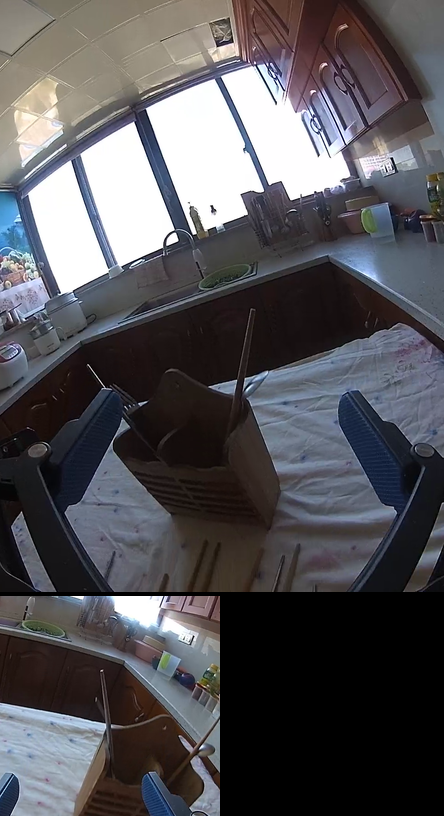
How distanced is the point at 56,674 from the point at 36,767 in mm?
974

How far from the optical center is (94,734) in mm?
507

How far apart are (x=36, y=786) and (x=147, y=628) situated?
180.0 cm

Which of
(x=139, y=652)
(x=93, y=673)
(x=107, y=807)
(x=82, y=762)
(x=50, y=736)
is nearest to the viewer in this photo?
(x=107, y=807)

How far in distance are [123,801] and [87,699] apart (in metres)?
1.164

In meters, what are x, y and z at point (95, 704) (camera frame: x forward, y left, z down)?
(1.417, 0.100, -0.008)

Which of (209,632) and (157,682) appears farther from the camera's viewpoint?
(209,632)

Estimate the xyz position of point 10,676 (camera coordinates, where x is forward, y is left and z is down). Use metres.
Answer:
(1.159, 0.593, -0.188)

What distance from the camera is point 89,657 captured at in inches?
49.19

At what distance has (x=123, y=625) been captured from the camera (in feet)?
5.237

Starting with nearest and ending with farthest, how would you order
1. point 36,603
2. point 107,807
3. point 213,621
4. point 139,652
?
point 107,807 < point 213,621 < point 36,603 < point 139,652

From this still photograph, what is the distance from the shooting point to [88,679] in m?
1.321

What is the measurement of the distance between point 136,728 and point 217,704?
0.908m

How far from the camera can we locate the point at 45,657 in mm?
1177

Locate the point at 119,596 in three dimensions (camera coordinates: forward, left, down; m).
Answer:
(1.802, -0.125, -1.033)

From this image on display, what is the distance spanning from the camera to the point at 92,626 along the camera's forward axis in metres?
1.511

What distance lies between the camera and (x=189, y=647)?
1.584 m

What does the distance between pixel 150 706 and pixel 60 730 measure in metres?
0.598

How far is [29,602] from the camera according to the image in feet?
4.376

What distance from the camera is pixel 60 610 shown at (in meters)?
1.545

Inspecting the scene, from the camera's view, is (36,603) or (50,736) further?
(36,603)

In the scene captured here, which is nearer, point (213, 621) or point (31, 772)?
point (31, 772)

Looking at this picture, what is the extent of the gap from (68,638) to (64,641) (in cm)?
14.9
